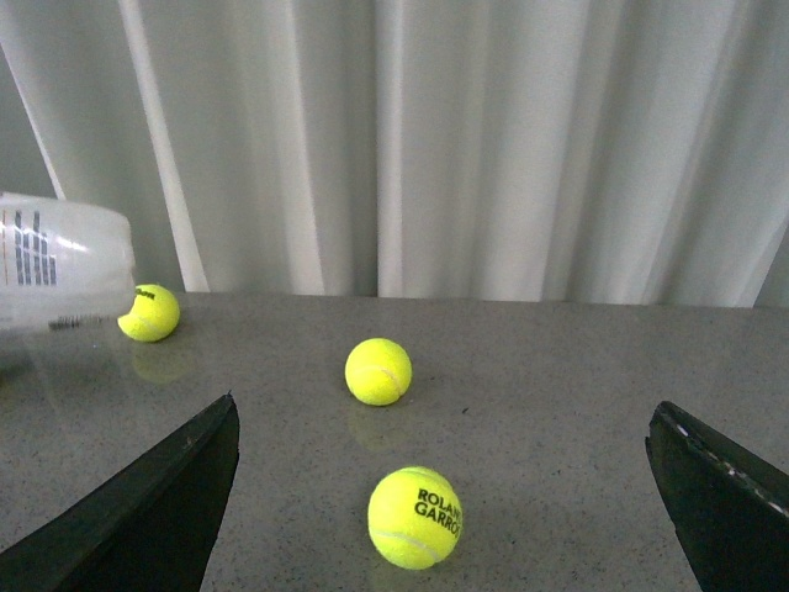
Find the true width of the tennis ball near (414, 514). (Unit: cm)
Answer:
6.5 cm
